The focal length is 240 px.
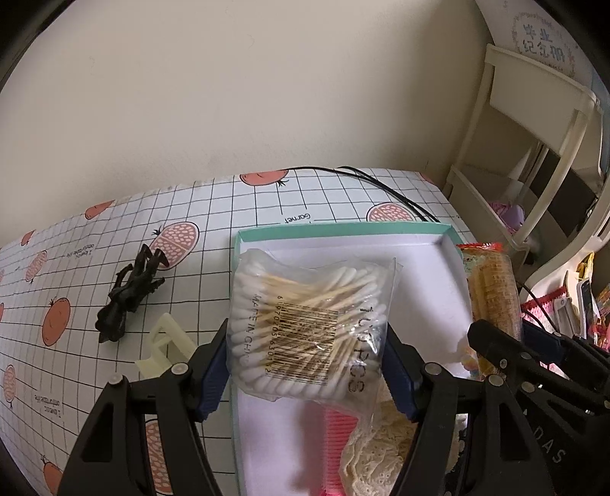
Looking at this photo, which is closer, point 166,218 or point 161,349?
point 161,349

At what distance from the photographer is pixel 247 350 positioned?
0.090 m

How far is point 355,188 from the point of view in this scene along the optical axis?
300mm

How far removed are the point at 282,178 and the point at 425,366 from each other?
11.27 inches

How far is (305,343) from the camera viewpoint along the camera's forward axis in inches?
3.59

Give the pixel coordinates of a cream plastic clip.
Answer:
[168, 347]

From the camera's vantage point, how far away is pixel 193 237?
0.237 metres

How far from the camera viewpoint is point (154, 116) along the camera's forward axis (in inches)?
9.51

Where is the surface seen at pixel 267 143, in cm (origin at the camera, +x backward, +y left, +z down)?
(-32.2, 5.6, -18.1)

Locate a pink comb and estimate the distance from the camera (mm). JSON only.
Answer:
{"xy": [337, 443], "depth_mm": 109}

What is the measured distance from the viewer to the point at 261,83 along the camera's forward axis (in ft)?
0.806

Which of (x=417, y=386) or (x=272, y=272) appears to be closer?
(x=417, y=386)

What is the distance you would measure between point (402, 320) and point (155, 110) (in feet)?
1.333

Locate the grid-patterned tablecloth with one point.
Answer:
(95,382)

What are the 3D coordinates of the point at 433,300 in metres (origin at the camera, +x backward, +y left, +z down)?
(-0.198, -0.124, 0.037)

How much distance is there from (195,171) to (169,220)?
12.6cm

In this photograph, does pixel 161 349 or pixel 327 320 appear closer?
pixel 327 320

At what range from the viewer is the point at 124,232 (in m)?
0.240

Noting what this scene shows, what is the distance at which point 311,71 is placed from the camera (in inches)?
9.45

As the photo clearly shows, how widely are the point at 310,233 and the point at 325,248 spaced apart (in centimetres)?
2.2
